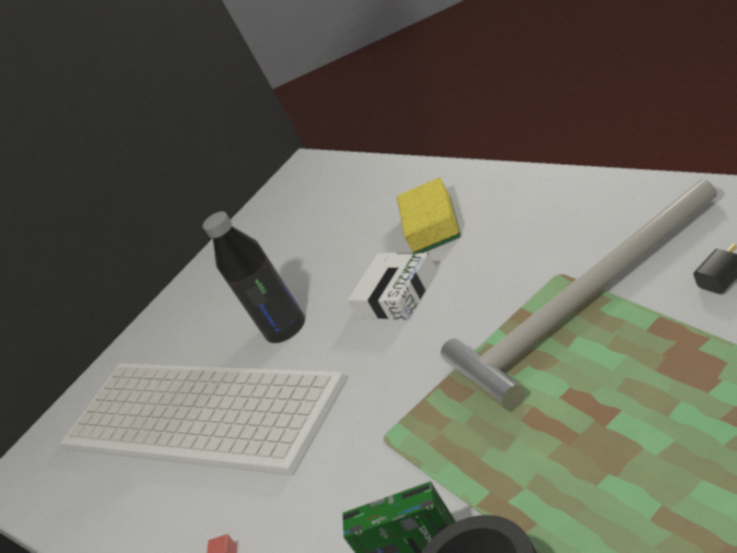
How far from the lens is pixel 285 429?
110.3 cm

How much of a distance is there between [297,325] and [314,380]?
0.393 ft

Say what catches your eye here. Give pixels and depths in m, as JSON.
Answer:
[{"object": "box", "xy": [392, 286], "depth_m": 1.182}, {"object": "hammer", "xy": [569, 301], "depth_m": 1.046}]

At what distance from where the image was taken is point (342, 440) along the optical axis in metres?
1.073

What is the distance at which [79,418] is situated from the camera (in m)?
1.285

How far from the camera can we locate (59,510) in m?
1.190

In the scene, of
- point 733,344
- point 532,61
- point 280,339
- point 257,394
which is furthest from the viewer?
point 532,61

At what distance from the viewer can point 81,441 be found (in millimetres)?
1248

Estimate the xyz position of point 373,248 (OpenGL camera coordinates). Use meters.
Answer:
(0.006, 0.035, -1.313)

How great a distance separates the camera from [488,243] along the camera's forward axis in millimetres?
1216

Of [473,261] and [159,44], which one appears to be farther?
[159,44]

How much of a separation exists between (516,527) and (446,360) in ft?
0.861

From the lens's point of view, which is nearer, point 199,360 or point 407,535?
point 407,535

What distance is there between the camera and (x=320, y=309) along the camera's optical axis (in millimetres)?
1264

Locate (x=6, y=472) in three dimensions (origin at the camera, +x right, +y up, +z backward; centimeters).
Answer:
(-44.6, -24.1, -129.3)

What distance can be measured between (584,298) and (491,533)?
0.975 feet

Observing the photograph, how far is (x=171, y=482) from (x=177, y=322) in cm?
29.5

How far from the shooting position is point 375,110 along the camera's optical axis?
300.8cm
